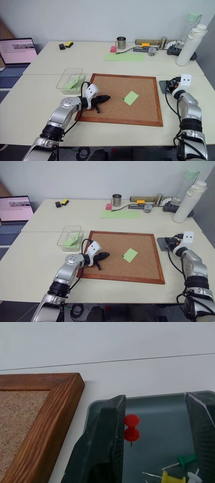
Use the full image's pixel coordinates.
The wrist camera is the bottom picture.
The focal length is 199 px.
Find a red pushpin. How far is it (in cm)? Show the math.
Position in the image: (130, 428)
Opposite edges: (131, 414), (131, 443)
Size in the image = 443 - 414 = 29 px
Actual size ≈ 1.5 cm
Depth = focal length · actual size / size in the image = 199 · 1.5 / 29 = 10.3 cm
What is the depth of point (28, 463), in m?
0.114
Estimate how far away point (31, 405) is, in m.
0.149
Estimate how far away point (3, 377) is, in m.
0.173
